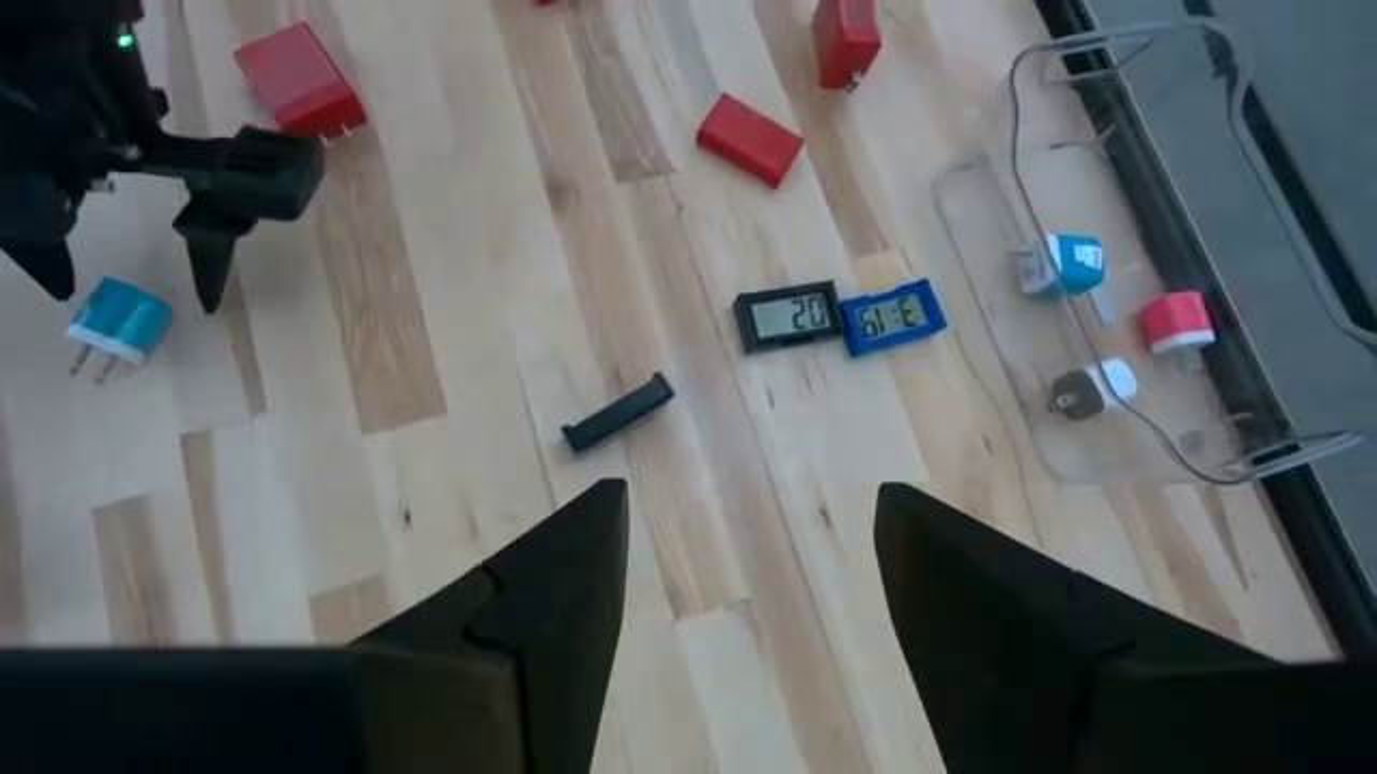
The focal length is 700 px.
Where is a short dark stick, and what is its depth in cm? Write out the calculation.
Position in the image: (618, 413)
Edge pixels: (566, 443), (669, 385)
Size in pixels = sqrt((669 - 566)^2 + (443 - 385)^2) = 118 px
Real size: about 6.3 cm
Distance from the camera = focal length * real size / size in pixels = 700 * 6.3 / 118 = 37.4 cm
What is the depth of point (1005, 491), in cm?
43.5
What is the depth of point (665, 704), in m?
0.37
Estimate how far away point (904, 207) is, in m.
0.47
